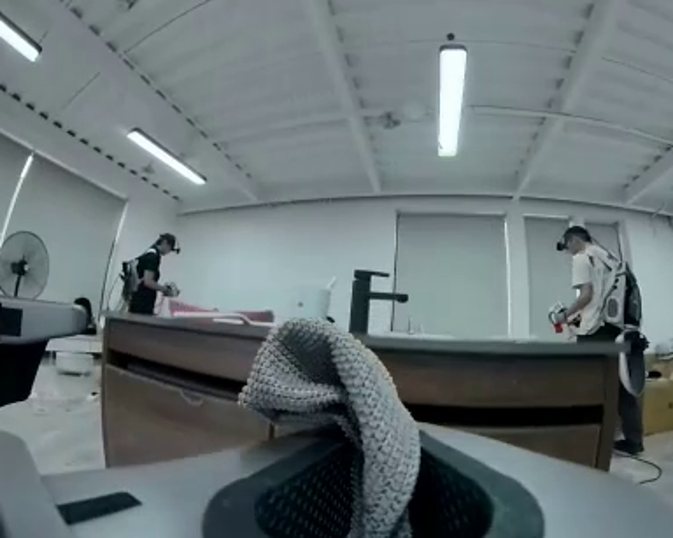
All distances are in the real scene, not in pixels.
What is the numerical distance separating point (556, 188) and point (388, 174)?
2308 mm

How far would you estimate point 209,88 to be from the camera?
2.271 m

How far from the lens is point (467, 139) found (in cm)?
250.4

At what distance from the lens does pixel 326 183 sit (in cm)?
383.2

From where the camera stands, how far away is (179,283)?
14.375ft

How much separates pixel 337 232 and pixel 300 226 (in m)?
0.582

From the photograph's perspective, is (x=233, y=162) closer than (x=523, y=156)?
No

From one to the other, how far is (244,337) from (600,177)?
13.718 feet

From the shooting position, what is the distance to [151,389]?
1.152 feet

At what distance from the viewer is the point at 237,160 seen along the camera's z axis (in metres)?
3.446

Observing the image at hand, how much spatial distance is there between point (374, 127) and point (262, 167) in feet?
5.573

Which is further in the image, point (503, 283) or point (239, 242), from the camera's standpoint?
point (239, 242)

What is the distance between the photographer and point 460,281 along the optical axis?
3172 mm

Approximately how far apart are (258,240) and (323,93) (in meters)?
2.411

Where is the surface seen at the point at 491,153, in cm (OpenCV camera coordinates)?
(173.0, -137.9, 261.4)

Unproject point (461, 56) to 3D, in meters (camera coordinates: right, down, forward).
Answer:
(0.743, -1.398, 1.354)

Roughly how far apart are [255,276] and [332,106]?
254.2 cm

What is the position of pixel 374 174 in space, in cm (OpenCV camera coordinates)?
(43.2, -115.0, 311.1)

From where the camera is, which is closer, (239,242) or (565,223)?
(565,223)

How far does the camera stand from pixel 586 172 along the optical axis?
234.8 centimetres

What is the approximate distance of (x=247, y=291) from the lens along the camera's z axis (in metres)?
3.912
